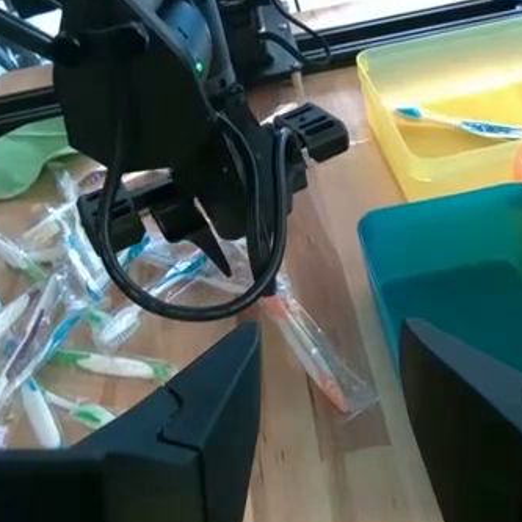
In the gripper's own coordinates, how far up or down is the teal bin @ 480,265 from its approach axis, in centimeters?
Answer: 8.8 centimeters down
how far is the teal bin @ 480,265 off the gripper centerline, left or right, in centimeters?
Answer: 13.0 centimeters to the right
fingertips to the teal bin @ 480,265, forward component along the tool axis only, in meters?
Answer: Approximately 0.255 meters
